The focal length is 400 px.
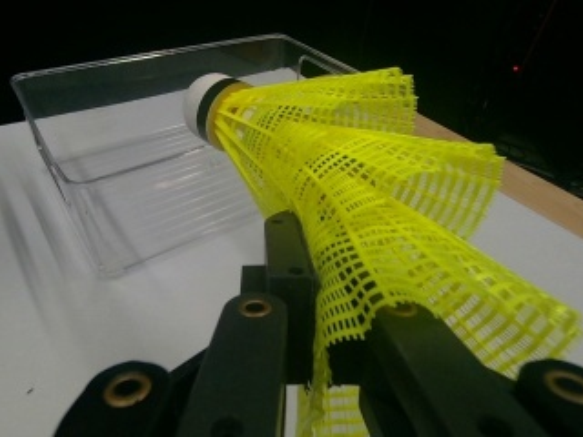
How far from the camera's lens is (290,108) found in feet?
0.352

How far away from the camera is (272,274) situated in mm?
75

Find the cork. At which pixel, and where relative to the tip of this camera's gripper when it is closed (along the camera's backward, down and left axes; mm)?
(204,102), offset (-16, -45, 31)

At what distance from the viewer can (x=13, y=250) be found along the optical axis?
0.840 feet

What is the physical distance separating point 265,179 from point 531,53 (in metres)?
1.914

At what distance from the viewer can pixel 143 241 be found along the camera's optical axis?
0.905 ft

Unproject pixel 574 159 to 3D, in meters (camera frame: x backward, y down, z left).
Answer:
(-1.522, -0.220, -1.048)

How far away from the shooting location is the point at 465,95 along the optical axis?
142.4cm

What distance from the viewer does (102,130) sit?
0.357m

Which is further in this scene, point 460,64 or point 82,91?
point 460,64

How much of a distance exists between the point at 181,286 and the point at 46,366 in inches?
3.33

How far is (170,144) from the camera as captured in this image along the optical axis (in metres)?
0.371

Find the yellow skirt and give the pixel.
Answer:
(376,199)

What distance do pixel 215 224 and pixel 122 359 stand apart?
11.8 centimetres

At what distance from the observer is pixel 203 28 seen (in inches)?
33.98

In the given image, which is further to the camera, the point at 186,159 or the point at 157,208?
the point at 157,208

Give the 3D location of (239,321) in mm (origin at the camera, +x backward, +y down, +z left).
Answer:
(-63, 16, 8)

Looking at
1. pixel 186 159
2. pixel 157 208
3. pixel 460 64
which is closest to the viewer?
pixel 186 159

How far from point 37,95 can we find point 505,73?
1903 millimetres
